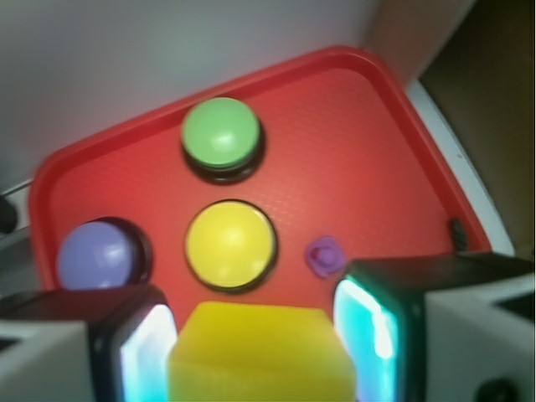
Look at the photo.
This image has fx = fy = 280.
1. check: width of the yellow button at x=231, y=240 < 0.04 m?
No.
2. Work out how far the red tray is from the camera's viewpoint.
Approximately 0.28 m.
